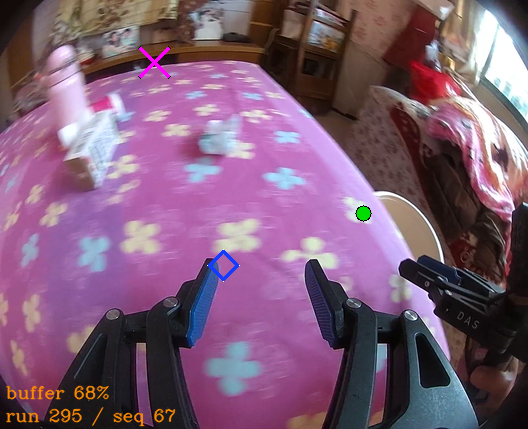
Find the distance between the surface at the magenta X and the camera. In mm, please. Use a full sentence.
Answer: The surface at the magenta X appears at a camera distance of 889 millimetres.
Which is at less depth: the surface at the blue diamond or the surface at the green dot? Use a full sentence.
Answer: For the surface at the blue diamond versus the surface at the green dot, closer to the camera is the surface at the blue diamond.
